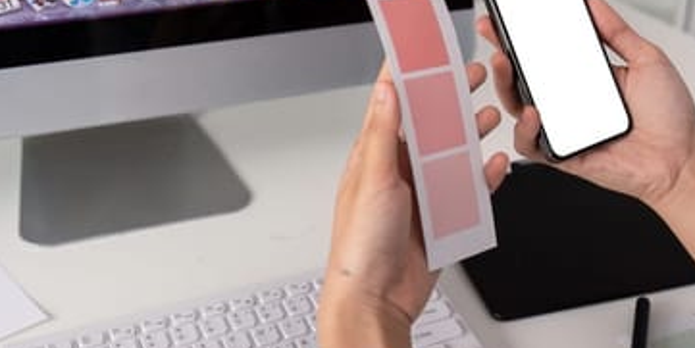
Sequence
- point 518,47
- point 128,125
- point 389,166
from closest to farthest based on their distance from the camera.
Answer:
point 389,166
point 518,47
point 128,125

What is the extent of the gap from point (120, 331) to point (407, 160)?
22 cm

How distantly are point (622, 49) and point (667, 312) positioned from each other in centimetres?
21

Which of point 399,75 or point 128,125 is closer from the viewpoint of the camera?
point 399,75

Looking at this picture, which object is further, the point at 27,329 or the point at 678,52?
the point at 678,52

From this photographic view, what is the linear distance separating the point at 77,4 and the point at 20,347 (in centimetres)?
24

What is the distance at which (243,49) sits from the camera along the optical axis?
785mm

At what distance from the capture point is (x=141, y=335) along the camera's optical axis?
2.22 ft

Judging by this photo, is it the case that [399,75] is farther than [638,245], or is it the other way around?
[638,245]

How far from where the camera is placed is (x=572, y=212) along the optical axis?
80 cm

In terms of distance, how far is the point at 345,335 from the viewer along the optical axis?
1.91 feet

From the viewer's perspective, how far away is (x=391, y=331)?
59 cm

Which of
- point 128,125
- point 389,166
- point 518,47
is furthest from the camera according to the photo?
point 128,125

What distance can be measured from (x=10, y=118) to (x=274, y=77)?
195 mm

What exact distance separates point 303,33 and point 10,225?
277 mm

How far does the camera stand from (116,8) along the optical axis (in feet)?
2.44

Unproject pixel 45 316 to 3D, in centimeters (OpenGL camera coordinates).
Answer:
(-21, -10, -73)

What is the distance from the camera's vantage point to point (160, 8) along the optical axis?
0.75 m

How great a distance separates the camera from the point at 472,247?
65 centimetres

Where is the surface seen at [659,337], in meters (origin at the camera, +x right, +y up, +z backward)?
(0.21, -0.11, -0.69)

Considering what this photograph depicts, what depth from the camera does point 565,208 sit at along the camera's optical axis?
80 centimetres

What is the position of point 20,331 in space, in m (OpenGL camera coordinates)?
(-0.22, -0.11, -0.71)

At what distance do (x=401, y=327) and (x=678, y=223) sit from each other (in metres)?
0.24
